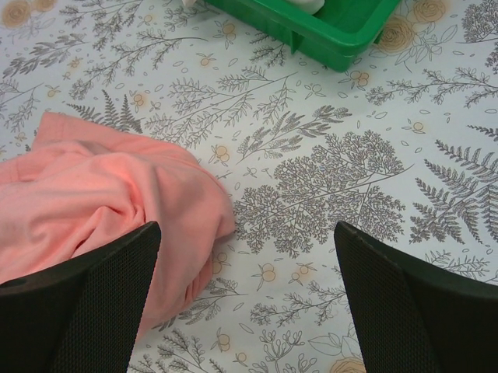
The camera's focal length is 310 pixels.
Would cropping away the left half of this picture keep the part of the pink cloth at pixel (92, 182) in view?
no
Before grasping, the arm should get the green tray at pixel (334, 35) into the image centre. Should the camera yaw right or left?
right
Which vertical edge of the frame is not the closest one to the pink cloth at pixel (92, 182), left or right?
right
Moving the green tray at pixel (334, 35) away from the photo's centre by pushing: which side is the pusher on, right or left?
left
